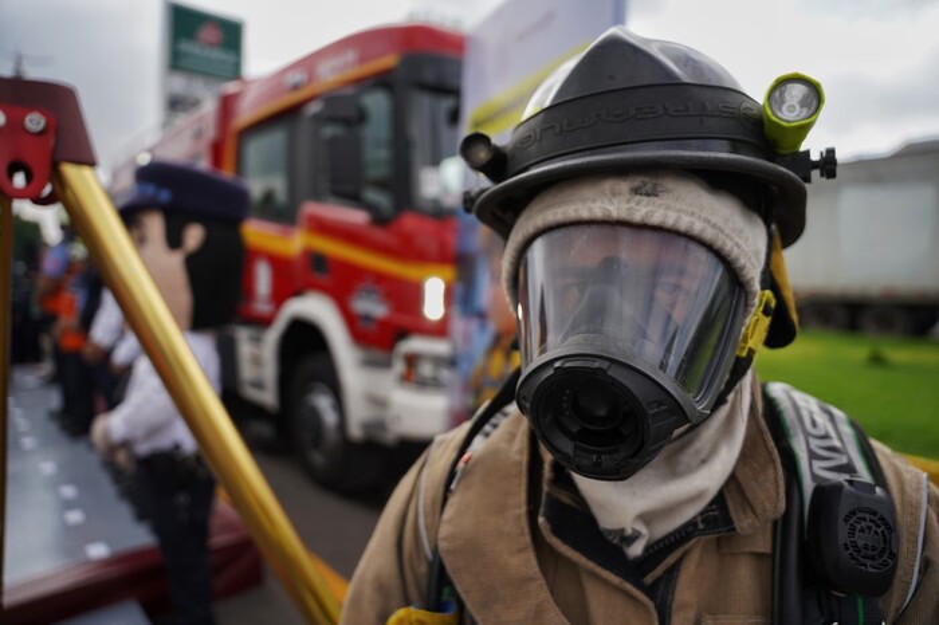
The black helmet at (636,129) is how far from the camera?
63.8 centimeters
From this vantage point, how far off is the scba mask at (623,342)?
62.4 centimeters
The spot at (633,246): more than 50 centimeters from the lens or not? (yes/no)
yes
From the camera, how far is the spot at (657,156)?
62.2 centimeters
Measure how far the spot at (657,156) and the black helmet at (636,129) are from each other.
3.3 centimeters
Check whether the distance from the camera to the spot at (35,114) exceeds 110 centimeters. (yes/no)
no
